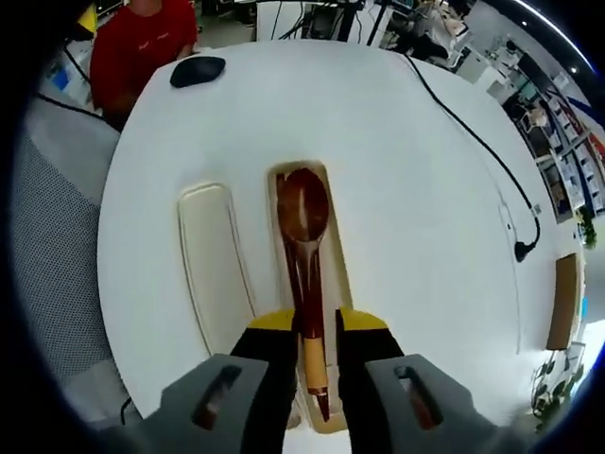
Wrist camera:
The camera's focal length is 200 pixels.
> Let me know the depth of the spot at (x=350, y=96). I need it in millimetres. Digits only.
239
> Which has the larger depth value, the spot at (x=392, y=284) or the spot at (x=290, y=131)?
spot at (x=290, y=131)
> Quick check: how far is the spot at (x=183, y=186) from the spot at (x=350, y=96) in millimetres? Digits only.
240
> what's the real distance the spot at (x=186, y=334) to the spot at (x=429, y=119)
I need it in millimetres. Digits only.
419
